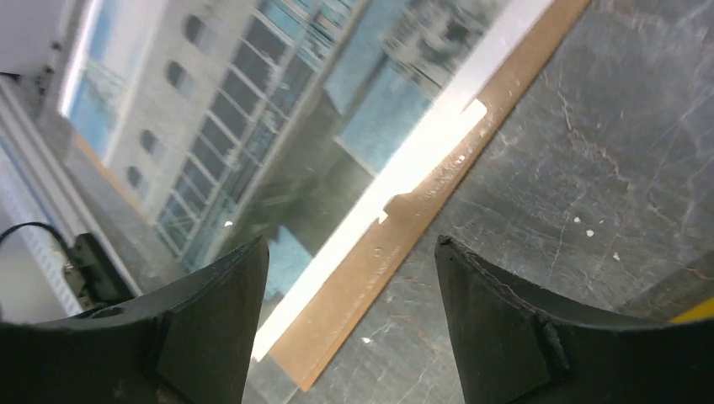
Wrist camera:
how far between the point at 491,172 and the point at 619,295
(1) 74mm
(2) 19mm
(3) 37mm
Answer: 1
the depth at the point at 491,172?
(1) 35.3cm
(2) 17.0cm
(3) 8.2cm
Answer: 2
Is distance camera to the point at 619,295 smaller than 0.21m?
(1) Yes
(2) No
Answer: 1
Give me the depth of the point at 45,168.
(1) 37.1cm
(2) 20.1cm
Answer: 1
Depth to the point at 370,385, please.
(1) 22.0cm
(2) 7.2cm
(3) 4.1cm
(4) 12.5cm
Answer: 1
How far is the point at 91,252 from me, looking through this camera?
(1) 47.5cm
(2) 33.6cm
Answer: 2
